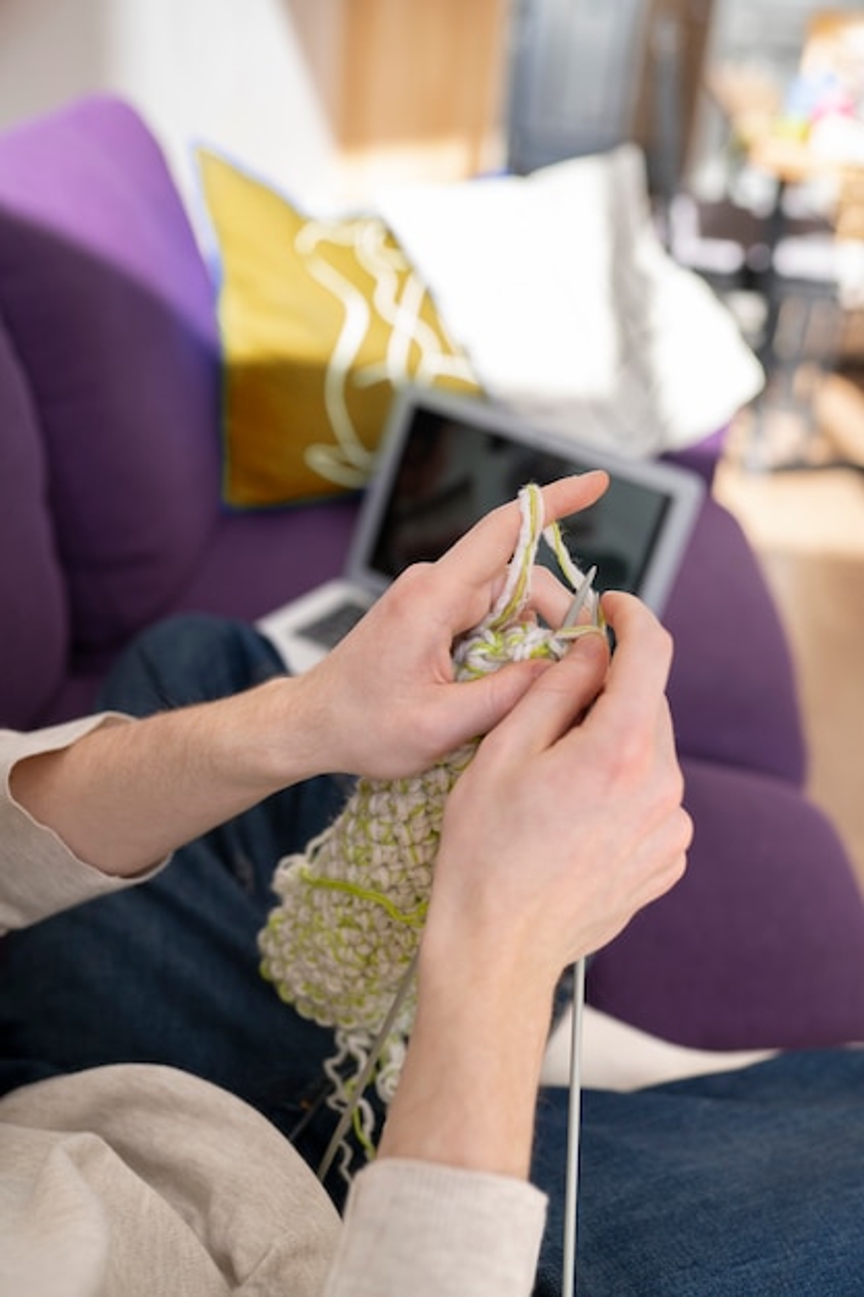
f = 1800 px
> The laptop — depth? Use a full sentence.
The z-distance from the camera to the laptop is 1.52 m.
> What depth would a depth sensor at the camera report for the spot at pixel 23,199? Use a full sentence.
The distance between the lens and the spot at pixel 23,199 is 1.44 m.
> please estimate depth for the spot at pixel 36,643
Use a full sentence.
From the viewpoint of this photo, the spot at pixel 36,643 is 1.38 m away.
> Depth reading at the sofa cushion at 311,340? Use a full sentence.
The sofa cushion at 311,340 has a depth from the camera of 1.66 m.
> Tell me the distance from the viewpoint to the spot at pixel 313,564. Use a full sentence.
From the viewpoint of this photo, the spot at pixel 313,564 is 1.65 m away.
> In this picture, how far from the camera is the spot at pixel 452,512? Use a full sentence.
By my estimate, the spot at pixel 452,512 is 1.53 m from the camera.
